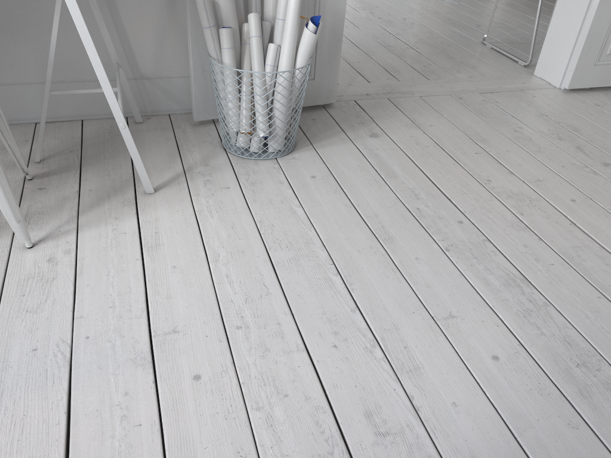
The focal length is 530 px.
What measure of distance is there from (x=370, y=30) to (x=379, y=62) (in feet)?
2.24

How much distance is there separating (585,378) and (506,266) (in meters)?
0.41

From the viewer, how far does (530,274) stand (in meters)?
1.54

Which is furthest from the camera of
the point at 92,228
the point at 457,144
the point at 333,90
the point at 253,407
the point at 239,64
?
the point at 333,90

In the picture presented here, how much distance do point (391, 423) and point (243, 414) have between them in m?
0.31

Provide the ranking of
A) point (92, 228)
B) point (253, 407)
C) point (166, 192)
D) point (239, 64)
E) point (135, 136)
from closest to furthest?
point (253, 407) < point (92, 228) < point (166, 192) < point (239, 64) < point (135, 136)

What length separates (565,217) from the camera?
181cm

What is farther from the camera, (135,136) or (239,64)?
(135,136)

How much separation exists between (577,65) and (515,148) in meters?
0.88

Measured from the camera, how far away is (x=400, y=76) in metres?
2.86

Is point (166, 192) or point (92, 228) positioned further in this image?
point (166, 192)

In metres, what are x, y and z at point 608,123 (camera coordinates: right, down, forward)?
(1.44, -0.49, 2.51)

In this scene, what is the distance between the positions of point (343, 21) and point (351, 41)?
3.83ft

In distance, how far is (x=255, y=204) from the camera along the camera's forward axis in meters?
1.74

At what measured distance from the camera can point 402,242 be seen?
1622 mm

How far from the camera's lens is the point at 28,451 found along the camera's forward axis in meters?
1.00

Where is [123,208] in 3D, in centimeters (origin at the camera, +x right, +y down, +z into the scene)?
(-58, -6, 167)

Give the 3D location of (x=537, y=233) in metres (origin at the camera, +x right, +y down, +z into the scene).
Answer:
(0.75, 0.02, 1.72)

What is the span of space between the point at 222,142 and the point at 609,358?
1481 millimetres

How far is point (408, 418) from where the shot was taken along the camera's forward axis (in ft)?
3.65

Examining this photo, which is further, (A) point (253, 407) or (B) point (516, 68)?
(B) point (516, 68)

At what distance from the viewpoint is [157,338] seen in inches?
49.1

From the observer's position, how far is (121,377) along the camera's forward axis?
3.77 feet
